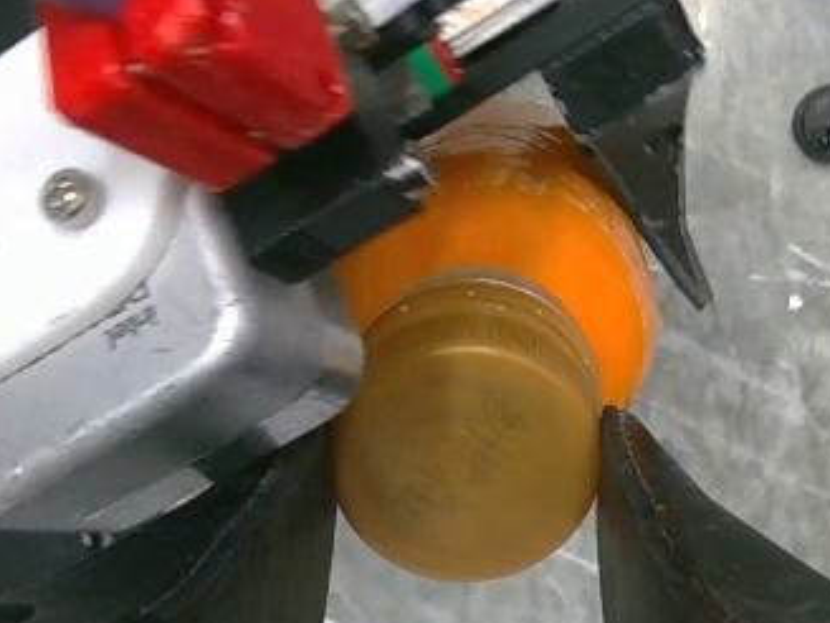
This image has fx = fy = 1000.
To place the orange bottle at the orange-gold cap at pixel (466, 441), would a person move it down or up in the picture? down
Is the orange-gold cap at pixel (466, 441) narrow enough to fit in a gripper that opens to 2.1 cm? Write 1 for yes and 0 for no. 0
